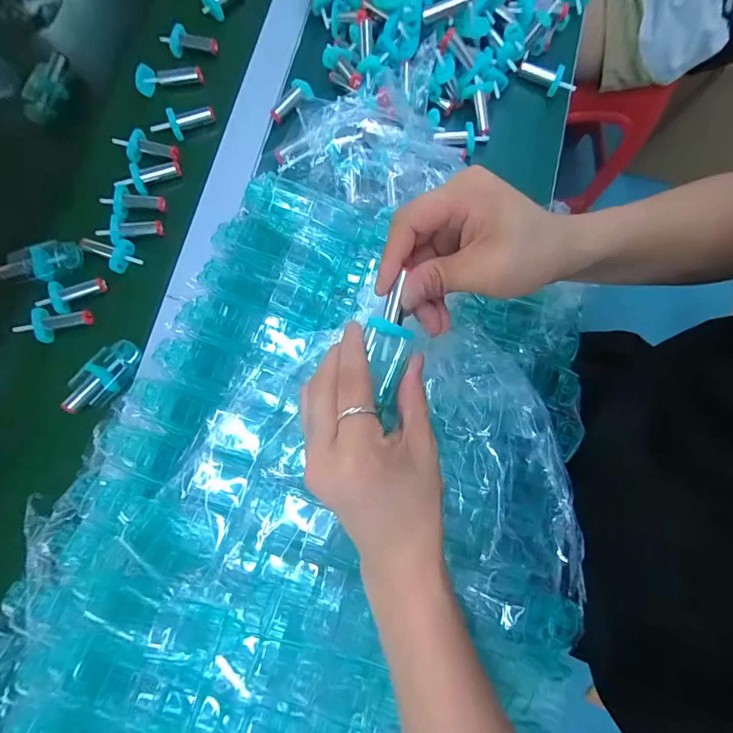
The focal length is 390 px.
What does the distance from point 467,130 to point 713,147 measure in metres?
1.149

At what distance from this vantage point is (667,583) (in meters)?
0.286

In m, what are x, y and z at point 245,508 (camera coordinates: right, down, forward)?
(-0.094, 0.111, 0.304)

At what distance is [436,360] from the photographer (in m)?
0.316

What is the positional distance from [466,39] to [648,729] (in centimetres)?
56.6

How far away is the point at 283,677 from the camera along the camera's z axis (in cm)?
27.0

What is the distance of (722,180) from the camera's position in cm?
29.5

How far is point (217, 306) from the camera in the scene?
0.329 meters

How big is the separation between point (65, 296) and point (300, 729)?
15.57 inches

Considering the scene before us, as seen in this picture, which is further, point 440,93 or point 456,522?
point 440,93

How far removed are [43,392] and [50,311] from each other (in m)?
0.810

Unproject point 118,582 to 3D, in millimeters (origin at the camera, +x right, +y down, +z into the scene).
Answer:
(-171, 149, 267)

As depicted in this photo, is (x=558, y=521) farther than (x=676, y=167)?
No

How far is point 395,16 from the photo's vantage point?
0.370 meters

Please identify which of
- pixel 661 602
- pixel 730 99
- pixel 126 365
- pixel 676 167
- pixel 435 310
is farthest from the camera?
pixel 676 167

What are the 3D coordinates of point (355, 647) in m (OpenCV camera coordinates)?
(-0.008, 0.200, 0.277)

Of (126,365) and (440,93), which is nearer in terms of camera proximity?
(126,365)

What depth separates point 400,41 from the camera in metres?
0.384

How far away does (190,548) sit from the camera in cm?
28.4

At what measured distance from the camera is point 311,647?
26.8 cm

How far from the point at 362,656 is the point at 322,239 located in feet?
1.086

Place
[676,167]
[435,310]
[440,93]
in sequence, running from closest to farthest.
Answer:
[435,310]
[440,93]
[676,167]

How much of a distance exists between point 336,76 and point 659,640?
1.831 feet
